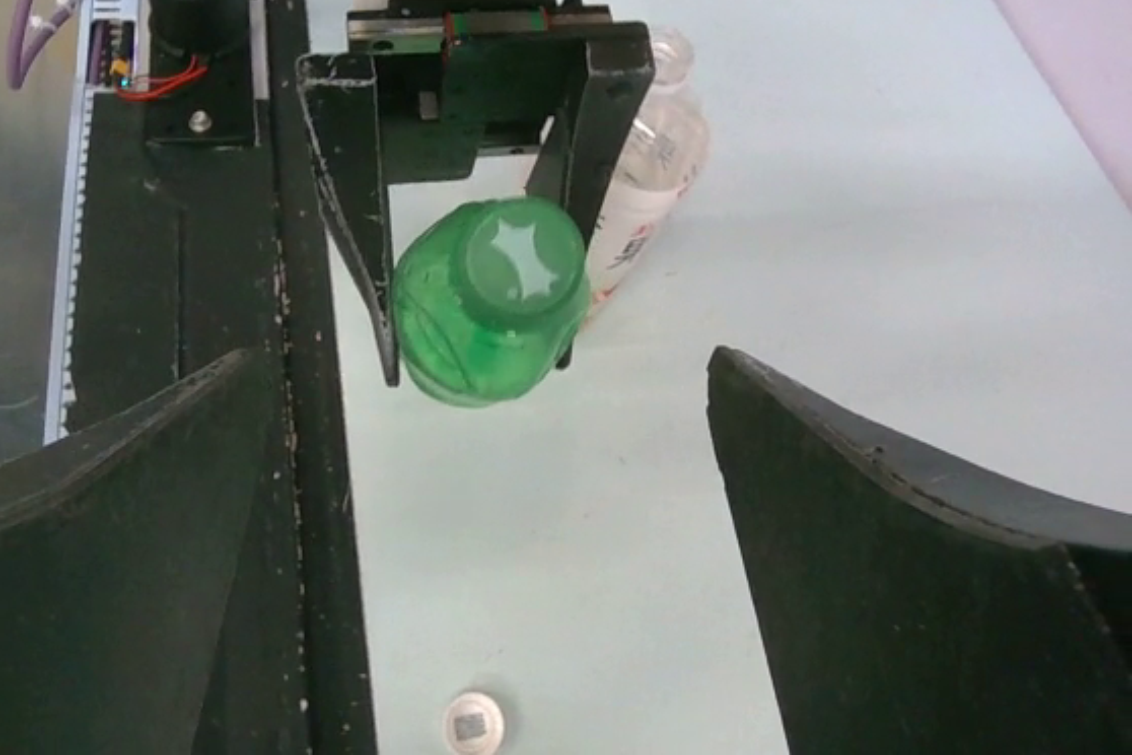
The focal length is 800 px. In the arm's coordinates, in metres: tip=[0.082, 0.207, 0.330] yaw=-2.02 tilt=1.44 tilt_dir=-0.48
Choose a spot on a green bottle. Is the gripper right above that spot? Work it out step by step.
Green bottle: at (489, 287)
Going straight down, the gripper lands at: (368, 617)
Gap right in the image ~ 0.004 m
Gap up in the image ~ 0.028 m
Image right, in the arm's axes = (cos(yaw), sin(yaw)) = (cos(-2.02), sin(-2.02)) = (-0.434, -0.901)
Image up, in the arm's axes = (-sin(yaw), cos(yaw)) = (0.901, -0.434)
Move = gap right * image right + gap up * image up = 0.004 * (-0.434, -0.901) + 0.028 * (0.901, -0.434) = (0.023, -0.016) m
Target = tip + move = (0.082, 0.207) + (0.023, -0.016) = (0.105, 0.191) m
Distance to move = sqrt(0.023**2 + (-0.016)**2) = 0.028 m
Lined up (within 0.02 m)? 0.028 >= 0.02, so no
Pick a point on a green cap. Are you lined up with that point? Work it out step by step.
Green cap: at (520, 258)
Going straight down, the gripper lands at: (368, 617)
Gap right in the image ~ 0.010 m
Gap up in the image ~ 0.033 m
Image right, in the arm's axes = (cos(yaw), sin(yaw)) = (cos(-2.02), sin(-2.02)) = (-0.434, -0.901)
Image up, in the arm's axes = (-sin(yaw), cos(yaw)) = (0.901, -0.434)
Move = gap right * image right + gap up * image up = 0.010 * (-0.434, -0.901) + 0.033 * (0.901, -0.434) = (0.025, -0.023) m
Target = tip + move = (0.082, 0.207) + (0.025, -0.023) = (0.107, 0.184) m
Distance to move = sqrt(0.025**2 + (-0.023)**2) = 0.034 m
Lined up (within 0.02 m)? 0.034 >= 0.02, so no
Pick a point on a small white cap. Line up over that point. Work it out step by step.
Small white cap: at (471, 723)
Going straight down, the gripper lands at: (368, 617)
Gap right in the image ~ 0.056 m
Gap up in the image ~ -0.049 m
Image right, in the arm's axes = (cos(yaw), sin(yaw)) = (cos(-2.02), sin(-2.02)) = (-0.434, -0.901)
Image up, in the arm's axes = (-sin(yaw), cos(yaw)) = (0.901, -0.434)
Move = gap right * image right + gap up * image up = 0.056 * (-0.434, -0.901) + (-0.049) * (0.901, -0.434) = (-0.068, -0.029) m
Target = tip + move = (0.082, 0.207) + (-0.068, -0.029) = (0.014, 0.178) m
Distance to move = sqrt((-0.068)**2 + (-0.029)**2) = 0.074 m
Lined up to begin with (within 0.02 m)? 0.074 >= 0.02, so no
